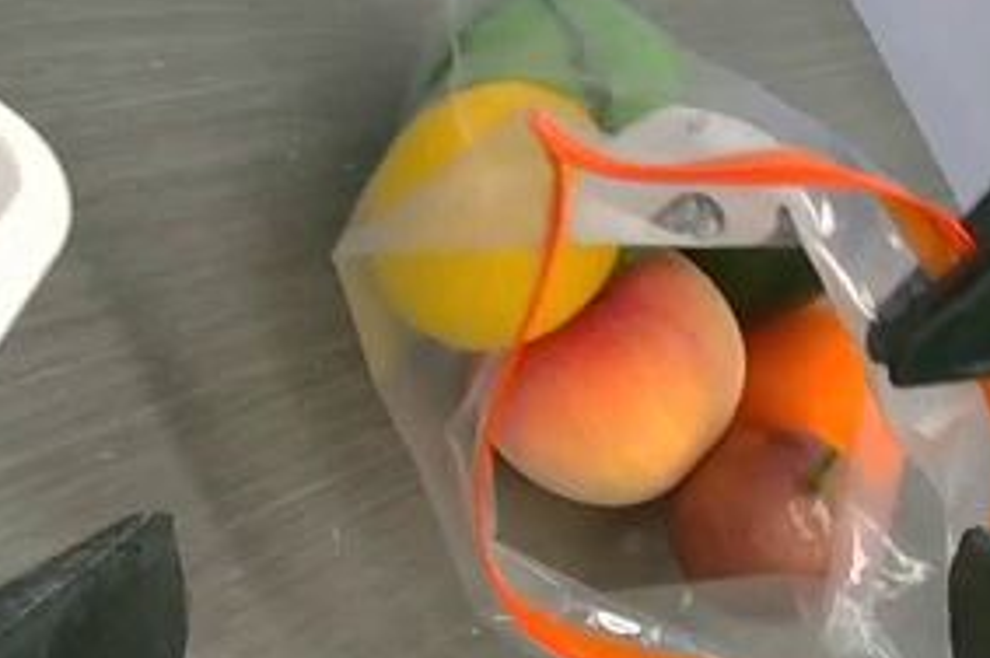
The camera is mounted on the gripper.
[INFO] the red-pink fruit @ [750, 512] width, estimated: 1.9 inches.
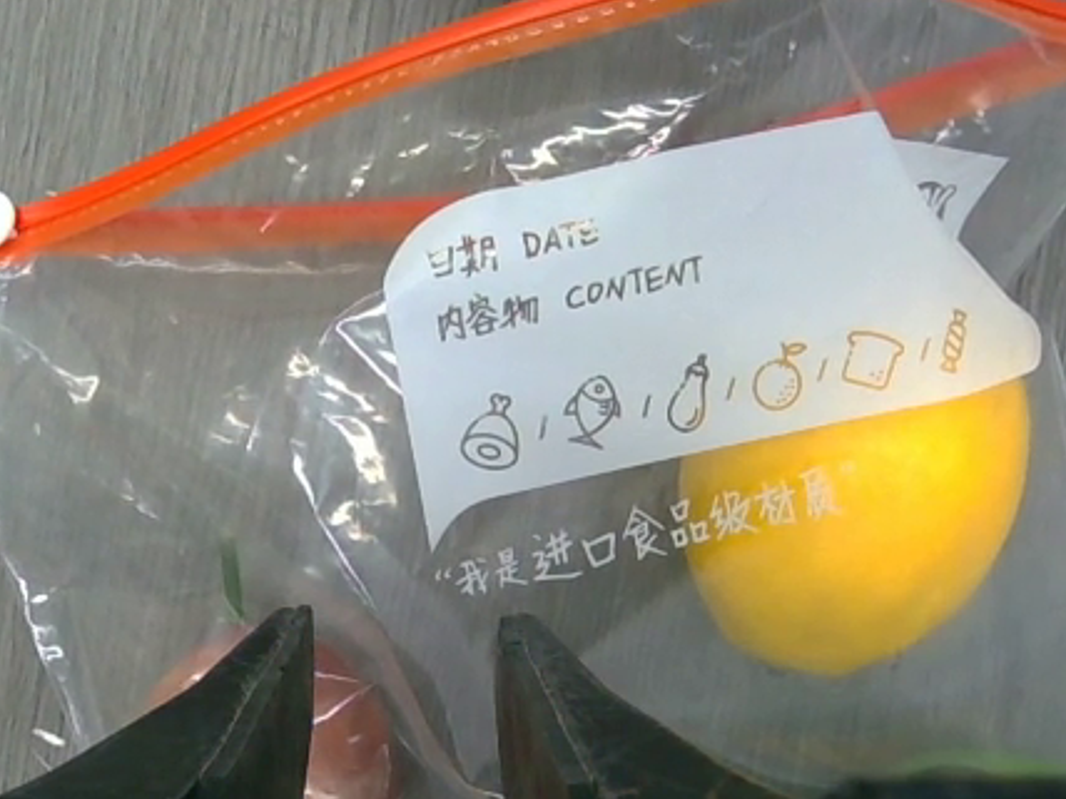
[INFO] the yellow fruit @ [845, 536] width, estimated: 2.5 inches.
